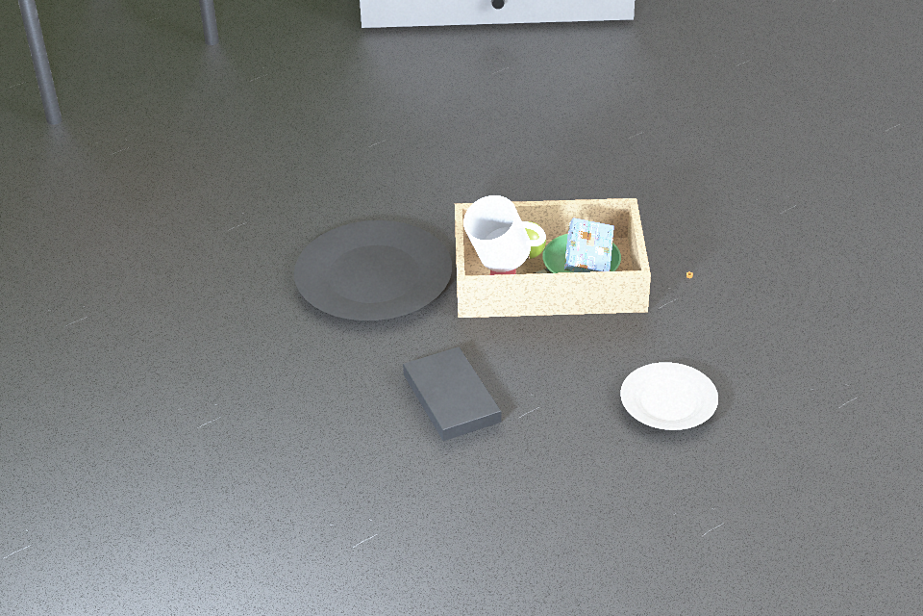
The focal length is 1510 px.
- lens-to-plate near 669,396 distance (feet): 7.4
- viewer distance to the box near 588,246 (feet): 7.9
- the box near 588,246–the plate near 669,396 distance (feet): 1.0
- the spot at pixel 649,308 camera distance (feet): 7.9
